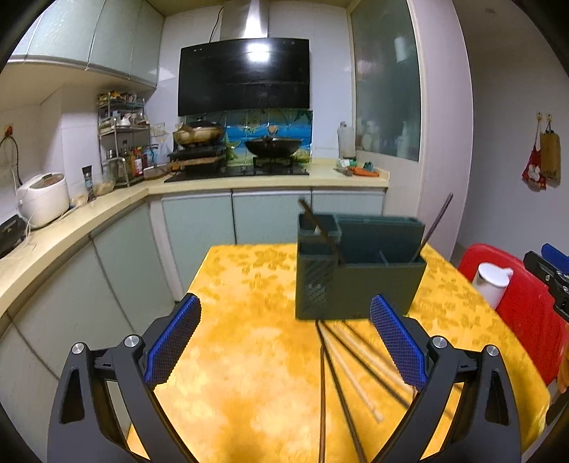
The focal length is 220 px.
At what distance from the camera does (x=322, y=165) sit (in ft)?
4.667

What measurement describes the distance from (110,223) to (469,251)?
4.529 ft

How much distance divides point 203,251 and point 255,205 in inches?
14.34

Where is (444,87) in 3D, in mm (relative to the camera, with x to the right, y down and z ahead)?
(642, -594, 542)

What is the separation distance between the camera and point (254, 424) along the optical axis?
0.605ft

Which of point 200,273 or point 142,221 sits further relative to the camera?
point 142,221

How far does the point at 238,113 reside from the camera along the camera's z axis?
4.201 feet

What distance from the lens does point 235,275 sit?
0.466 m

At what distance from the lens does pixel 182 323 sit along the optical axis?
85 mm

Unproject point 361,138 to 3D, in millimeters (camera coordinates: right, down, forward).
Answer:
(507, -642, 1278)

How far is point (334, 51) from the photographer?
43.85 inches

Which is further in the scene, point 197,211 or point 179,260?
point 179,260

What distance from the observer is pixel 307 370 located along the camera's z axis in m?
0.259

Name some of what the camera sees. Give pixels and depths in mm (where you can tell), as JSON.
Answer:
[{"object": "spice rack", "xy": [122, 142], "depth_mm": 960}, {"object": "white rice cooker", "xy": [43, 199]}, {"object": "wok", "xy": [272, 147], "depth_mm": 1026}, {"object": "black range hood", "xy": [243, 77], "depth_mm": 1071}]

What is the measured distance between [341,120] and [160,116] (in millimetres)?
1293

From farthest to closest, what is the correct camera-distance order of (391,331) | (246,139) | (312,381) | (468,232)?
1. (468,232)
2. (246,139)
3. (312,381)
4. (391,331)

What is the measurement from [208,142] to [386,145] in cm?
94.6

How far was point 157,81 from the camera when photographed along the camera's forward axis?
1.089m
